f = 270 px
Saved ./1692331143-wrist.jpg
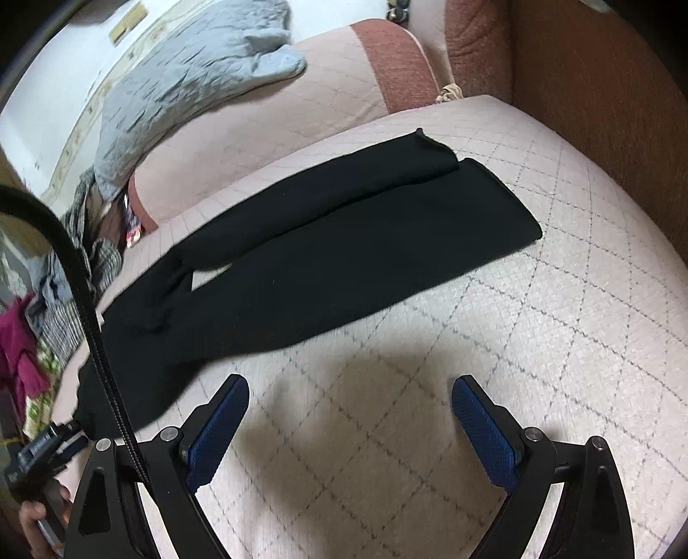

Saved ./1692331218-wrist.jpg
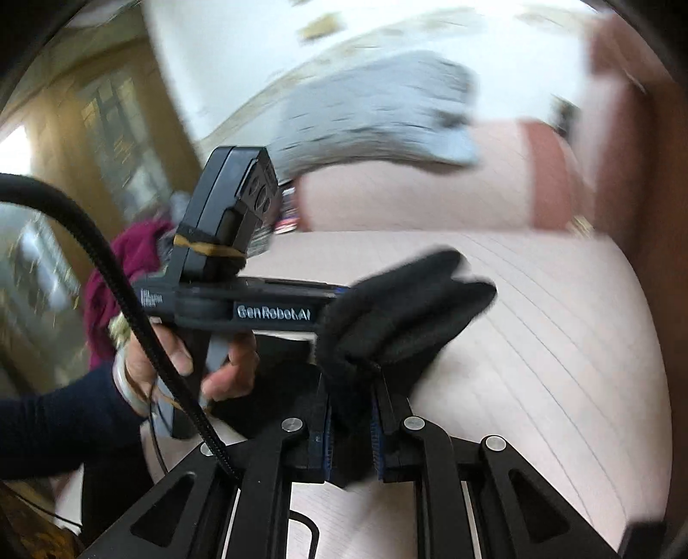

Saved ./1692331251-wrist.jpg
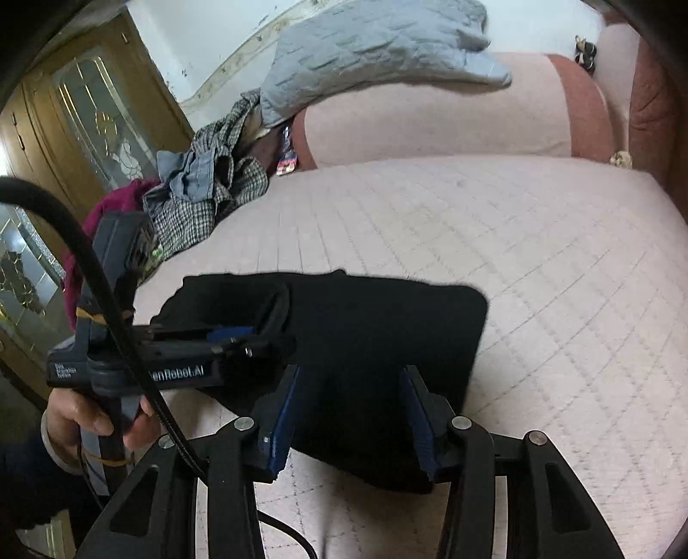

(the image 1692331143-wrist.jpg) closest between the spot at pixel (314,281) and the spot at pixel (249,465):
spot at pixel (249,465)
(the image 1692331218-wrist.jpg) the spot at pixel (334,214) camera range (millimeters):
736
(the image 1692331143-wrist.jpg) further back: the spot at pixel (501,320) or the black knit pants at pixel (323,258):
black knit pants at pixel (323,258)
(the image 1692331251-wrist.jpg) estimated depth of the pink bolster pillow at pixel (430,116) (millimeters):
404
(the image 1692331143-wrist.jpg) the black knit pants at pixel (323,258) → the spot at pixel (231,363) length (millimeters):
101
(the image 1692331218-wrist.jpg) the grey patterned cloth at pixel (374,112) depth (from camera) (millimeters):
496
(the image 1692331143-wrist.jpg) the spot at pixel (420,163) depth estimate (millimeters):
186
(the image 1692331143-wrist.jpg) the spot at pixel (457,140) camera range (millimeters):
232
